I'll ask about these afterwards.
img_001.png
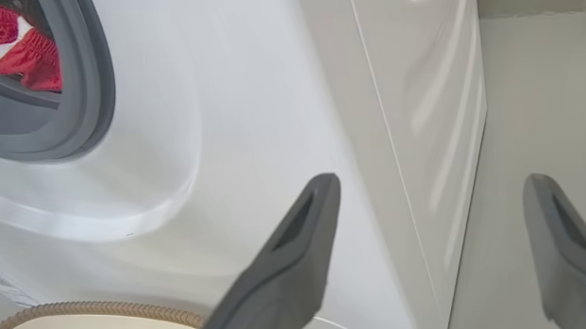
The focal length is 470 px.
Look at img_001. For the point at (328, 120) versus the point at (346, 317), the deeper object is the point at (346, 317).
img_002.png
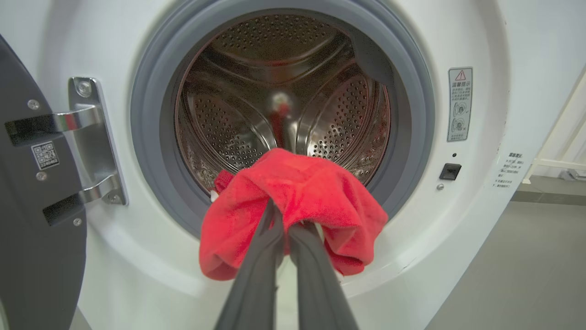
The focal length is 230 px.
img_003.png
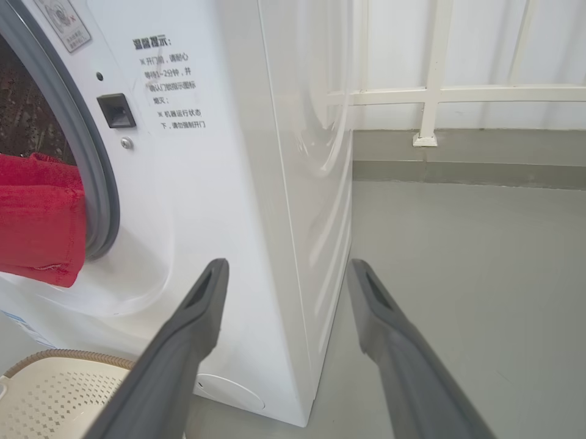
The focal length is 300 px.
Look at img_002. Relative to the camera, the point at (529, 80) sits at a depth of 21 centimeters.
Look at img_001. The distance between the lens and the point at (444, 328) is 46 centimeters.
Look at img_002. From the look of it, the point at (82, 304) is 30 centimeters from the camera.
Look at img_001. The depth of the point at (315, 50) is 21 centimeters.
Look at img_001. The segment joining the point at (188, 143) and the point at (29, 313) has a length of 34 centimeters.
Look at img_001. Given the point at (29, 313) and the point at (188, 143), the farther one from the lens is the point at (29, 313).
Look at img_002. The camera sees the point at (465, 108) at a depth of 24 centimeters.
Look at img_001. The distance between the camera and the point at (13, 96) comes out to 47 centimeters.
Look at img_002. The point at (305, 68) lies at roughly 49 centimeters from the camera.
